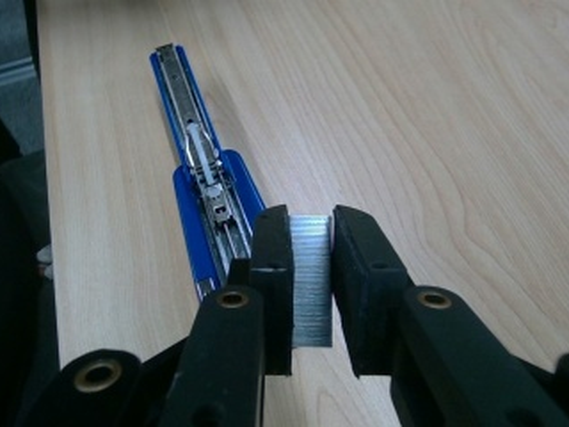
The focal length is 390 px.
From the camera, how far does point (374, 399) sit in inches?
7.85

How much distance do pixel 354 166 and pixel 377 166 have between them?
16 mm

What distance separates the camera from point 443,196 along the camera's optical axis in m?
0.251

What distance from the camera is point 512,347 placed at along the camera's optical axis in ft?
0.679

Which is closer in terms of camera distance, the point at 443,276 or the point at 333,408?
the point at 333,408

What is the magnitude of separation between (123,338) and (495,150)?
0.875 ft

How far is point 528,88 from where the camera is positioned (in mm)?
288

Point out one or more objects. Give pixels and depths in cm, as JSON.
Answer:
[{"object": "staple strip", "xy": [312, 281], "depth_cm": 9.4}, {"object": "opened stapler", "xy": [205, 191], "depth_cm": 22.6}]

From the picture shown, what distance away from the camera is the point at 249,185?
0.248 m

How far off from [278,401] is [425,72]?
0.256m

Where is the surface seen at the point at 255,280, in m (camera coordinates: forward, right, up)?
(0.075, -0.006, -0.013)

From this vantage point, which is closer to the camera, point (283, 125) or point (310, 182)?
point (310, 182)

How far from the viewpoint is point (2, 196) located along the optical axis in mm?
331

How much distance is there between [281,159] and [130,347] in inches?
6.00

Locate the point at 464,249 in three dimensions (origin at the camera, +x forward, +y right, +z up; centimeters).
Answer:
(23.3, 10.8, -2.2)

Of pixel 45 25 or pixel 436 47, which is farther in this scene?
pixel 45 25

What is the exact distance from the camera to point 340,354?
210 millimetres

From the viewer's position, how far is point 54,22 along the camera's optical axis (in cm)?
35.3
